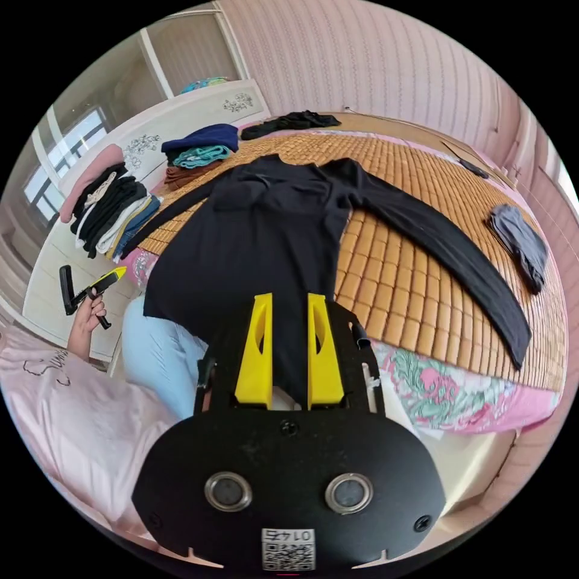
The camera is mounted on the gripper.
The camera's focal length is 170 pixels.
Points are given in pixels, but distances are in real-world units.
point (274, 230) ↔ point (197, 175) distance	0.636 meters
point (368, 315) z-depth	0.215 meters
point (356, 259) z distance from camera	0.258 meters
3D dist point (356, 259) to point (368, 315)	0.095 meters
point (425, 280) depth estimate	0.216 meters
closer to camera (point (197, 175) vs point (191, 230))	Point (191, 230)
